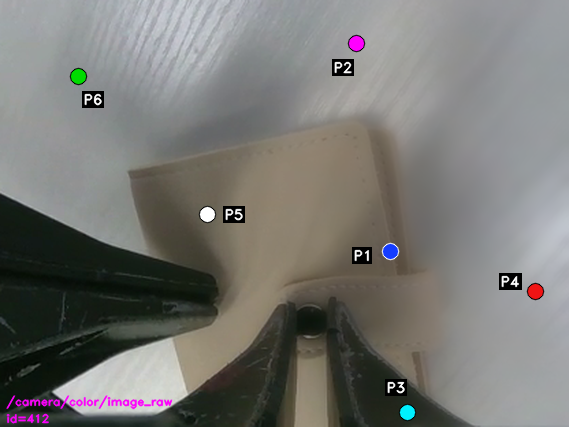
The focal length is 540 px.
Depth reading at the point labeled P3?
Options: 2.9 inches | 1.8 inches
2.9 inches

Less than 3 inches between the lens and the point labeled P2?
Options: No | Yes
No

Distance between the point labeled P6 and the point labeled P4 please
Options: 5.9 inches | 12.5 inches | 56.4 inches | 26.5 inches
5.9 inches

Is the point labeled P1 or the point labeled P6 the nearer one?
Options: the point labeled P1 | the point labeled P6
the point labeled P1

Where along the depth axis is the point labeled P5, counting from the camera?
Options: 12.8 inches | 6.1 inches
6.1 inches

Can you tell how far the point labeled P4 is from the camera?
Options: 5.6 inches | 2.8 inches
5.6 inches

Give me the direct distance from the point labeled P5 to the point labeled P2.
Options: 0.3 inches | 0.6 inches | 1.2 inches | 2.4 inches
2.4 inches

